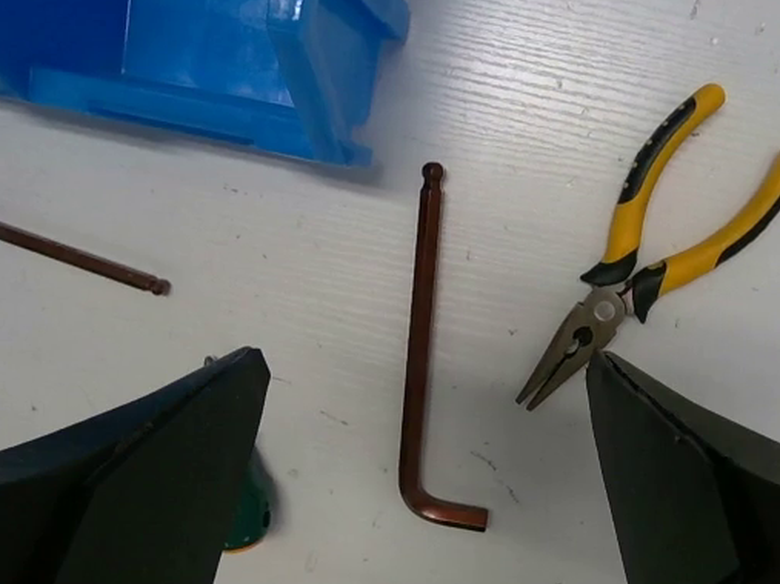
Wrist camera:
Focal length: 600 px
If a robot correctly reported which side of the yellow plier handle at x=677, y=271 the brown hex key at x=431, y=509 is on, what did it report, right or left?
left
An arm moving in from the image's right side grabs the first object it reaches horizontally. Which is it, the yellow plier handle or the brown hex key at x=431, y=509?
the yellow plier handle
